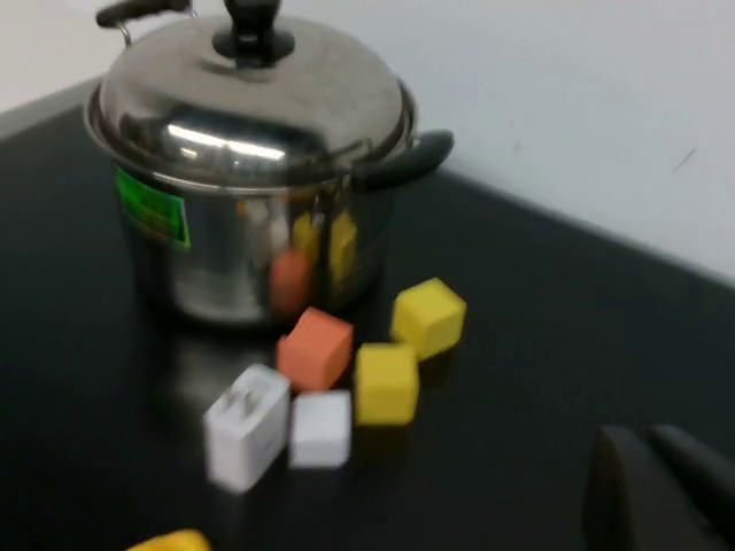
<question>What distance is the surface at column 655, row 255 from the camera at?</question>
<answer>Roughly 23.9 inches</answer>
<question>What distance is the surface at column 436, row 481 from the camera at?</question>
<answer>Roughly 16.1 inches</answer>
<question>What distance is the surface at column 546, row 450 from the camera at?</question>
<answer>Roughly 17.2 inches</answer>
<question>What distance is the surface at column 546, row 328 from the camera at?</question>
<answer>Roughly 20.5 inches</answer>
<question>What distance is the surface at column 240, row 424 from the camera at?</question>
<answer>Roughly 14.4 inches</answer>
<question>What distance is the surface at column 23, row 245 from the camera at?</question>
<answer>Roughly 20.1 inches</answer>
